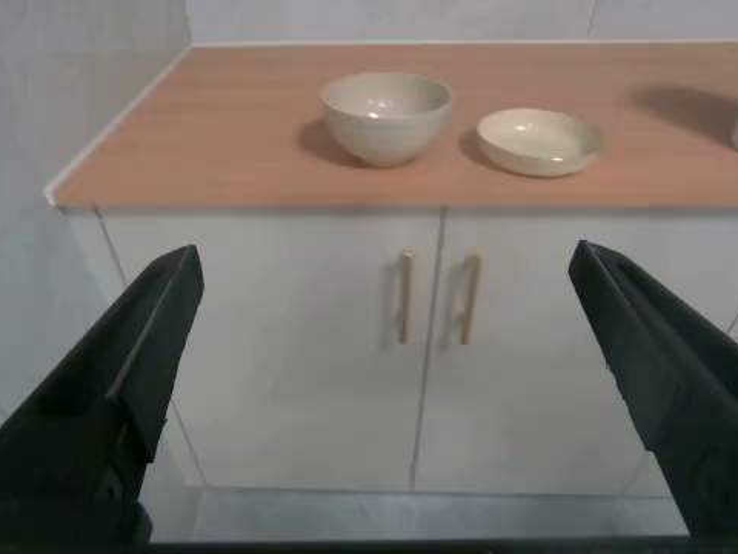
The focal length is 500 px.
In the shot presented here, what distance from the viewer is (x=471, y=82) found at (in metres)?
0.785

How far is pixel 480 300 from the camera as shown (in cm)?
61.9

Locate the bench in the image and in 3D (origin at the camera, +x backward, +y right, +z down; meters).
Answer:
(231, 154), at (-0.567, -0.158, -0.140)

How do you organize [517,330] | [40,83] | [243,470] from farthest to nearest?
[243,470] → [517,330] → [40,83]

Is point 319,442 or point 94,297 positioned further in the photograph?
point 319,442

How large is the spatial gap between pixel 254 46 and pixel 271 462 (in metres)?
0.762

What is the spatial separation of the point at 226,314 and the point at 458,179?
329 millimetres

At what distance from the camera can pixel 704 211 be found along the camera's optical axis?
53.1cm

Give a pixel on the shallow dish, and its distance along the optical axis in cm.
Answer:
[540, 139], 61.0 cm

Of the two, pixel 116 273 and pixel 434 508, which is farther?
pixel 434 508

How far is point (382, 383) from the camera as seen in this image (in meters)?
0.716

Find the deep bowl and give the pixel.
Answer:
(386, 114)

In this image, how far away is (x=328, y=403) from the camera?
74.6 cm

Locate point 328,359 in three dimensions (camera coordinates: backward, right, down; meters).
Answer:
(-0.683, -0.056, 0.112)

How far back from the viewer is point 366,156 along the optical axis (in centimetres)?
53.6

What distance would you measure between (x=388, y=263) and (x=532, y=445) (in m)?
0.441

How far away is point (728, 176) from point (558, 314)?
9.43 inches

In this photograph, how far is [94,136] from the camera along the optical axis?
1.807ft

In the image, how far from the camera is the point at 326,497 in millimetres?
1006

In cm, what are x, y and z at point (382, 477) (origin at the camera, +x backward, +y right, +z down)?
(-90.4, 2.4, 36.5)
